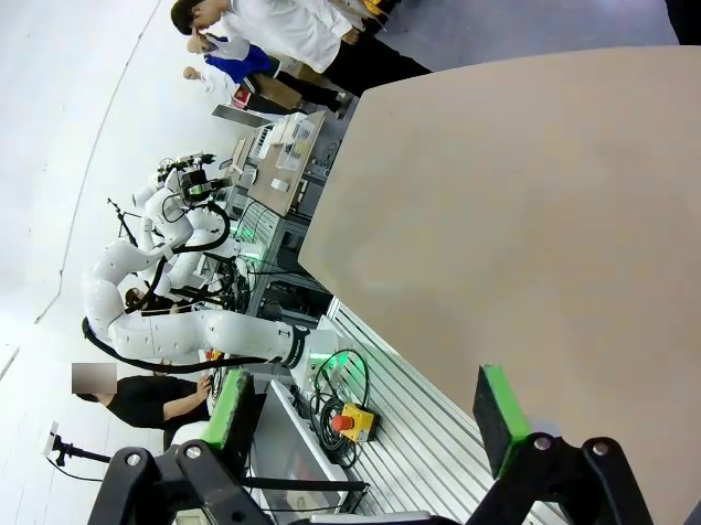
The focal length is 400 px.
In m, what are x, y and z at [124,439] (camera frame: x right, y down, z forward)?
(-1.769, 1.373, 2.551)

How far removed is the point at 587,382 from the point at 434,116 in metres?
0.643

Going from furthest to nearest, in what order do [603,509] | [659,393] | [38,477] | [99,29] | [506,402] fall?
[99,29]
[38,477]
[659,393]
[506,402]
[603,509]

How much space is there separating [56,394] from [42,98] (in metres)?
2.815

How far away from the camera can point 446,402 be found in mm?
754

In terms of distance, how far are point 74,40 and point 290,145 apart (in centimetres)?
281.9

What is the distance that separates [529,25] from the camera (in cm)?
182.8

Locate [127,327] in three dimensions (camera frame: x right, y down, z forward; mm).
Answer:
(-556, 159, 880)

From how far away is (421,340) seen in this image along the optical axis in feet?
2.210

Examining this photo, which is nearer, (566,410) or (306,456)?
(566,410)

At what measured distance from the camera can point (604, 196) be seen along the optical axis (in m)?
0.441

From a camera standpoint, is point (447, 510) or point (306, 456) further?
point (306, 456)

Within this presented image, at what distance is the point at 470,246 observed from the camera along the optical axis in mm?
635

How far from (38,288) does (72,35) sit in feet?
8.928

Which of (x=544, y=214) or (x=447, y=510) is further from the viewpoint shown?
(x=447, y=510)

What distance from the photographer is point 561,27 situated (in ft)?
5.286

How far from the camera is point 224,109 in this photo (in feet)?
11.884

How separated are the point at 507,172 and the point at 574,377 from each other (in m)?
0.343

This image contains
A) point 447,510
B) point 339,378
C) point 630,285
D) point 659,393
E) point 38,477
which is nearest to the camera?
point 659,393

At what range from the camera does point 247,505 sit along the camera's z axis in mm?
78

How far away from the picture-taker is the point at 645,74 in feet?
1.325

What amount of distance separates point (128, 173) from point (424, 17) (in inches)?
124.48

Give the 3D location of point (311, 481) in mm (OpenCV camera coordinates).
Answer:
(-81, 459, 749)
